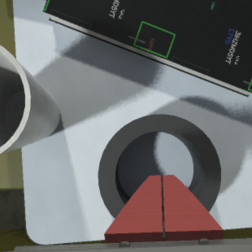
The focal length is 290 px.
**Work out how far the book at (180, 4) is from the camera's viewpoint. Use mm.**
273 mm

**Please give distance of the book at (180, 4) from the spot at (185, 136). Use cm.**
13 cm

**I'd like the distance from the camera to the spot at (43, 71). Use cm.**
29 cm

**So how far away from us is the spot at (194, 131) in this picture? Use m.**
0.24 m

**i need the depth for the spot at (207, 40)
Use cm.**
27 cm

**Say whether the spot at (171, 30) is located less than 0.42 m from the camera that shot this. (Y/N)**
Y

